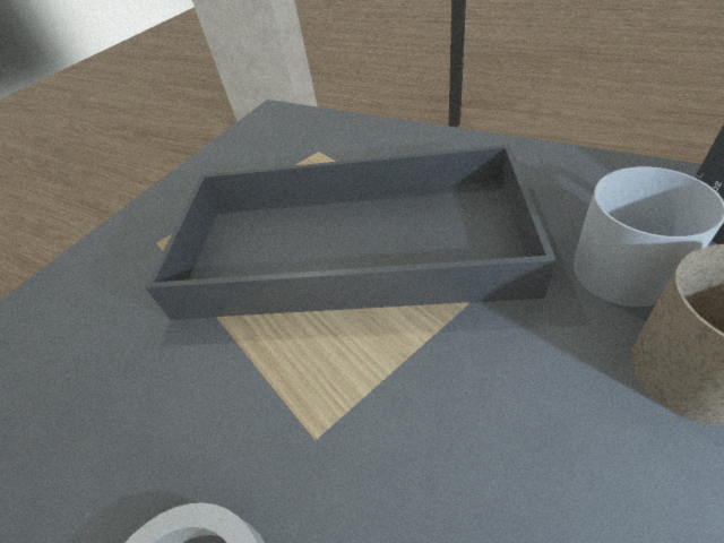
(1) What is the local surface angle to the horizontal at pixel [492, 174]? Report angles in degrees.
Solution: 90°
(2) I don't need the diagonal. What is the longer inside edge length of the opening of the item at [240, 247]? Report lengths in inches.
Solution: 13.1 inches
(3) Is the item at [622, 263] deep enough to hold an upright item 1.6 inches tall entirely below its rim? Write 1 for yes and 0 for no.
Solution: 1
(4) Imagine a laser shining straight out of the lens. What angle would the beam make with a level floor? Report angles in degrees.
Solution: 47°
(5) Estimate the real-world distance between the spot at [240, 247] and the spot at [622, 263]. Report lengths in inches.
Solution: 14.0 inches
